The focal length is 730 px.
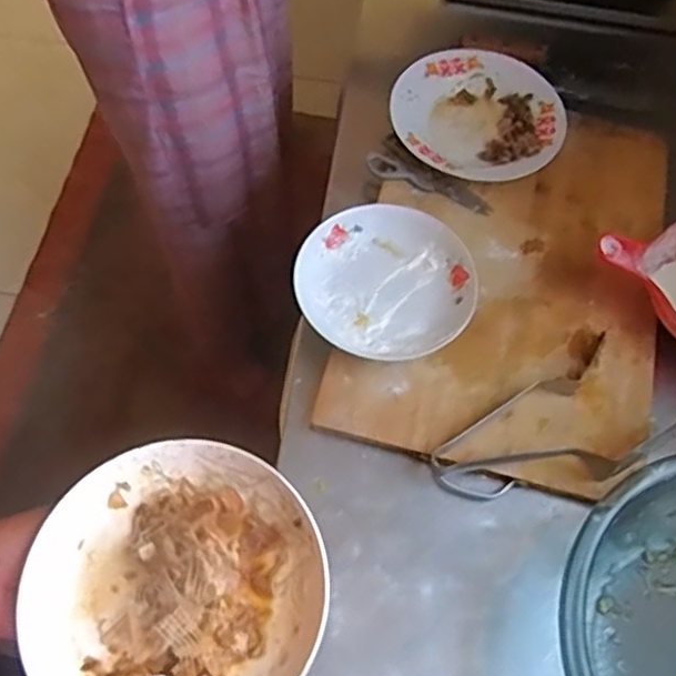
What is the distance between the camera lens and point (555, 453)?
68.4 cm

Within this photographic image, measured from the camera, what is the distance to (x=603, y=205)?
86.1cm

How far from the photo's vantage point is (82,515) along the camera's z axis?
1.461ft

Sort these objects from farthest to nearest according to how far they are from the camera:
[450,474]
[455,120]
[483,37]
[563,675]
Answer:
[483,37] > [455,120] > [450,474] > [563,675]

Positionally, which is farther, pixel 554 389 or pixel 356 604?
pixel 554 389

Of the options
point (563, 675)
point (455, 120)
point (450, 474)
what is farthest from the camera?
point (455, 120)

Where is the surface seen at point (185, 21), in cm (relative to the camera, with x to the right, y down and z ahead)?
(-18.4, -38.4, 89.4)

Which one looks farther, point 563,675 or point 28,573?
point 563,675

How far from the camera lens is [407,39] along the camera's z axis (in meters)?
1.01

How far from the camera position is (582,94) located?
3.166ft

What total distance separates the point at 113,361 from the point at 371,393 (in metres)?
1.18

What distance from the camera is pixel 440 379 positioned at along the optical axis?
744 millimetres

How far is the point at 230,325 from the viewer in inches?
72.76

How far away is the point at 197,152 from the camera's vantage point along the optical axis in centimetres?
103.0

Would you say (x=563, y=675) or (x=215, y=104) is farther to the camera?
(x=215, y=104)

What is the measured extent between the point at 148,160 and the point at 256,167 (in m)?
0.16

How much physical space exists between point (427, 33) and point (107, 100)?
0.45 metres

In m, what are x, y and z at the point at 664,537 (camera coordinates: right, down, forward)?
(0.315, 0.193, 0.688)

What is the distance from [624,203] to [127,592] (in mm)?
710

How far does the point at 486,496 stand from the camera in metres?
0.70

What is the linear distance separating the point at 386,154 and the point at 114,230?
105.5 cm

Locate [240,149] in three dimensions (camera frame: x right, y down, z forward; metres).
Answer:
(-0.142, -0.275, 1.070)

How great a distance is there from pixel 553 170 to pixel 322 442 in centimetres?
44.4
